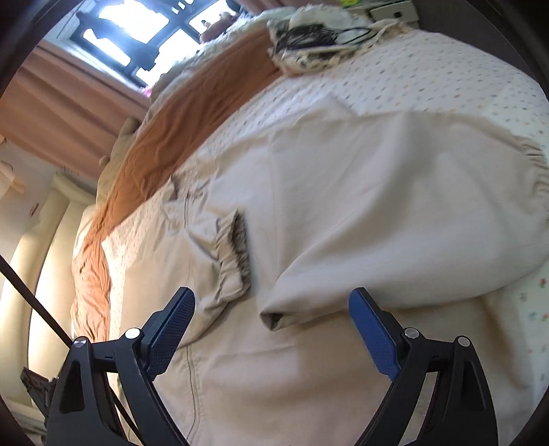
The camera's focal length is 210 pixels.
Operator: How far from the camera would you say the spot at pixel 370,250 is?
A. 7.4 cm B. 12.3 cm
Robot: B. 12.3 cm
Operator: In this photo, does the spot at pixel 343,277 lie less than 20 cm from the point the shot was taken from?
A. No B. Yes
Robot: B. Yes
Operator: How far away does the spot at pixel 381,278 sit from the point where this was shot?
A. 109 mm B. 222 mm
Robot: A. 109 mm
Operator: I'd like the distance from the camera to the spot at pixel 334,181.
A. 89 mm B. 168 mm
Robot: B. 168 mm
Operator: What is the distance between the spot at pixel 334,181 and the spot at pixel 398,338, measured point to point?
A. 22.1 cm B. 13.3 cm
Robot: B. 13.3 cm
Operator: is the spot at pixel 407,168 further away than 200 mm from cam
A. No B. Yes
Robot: A. No
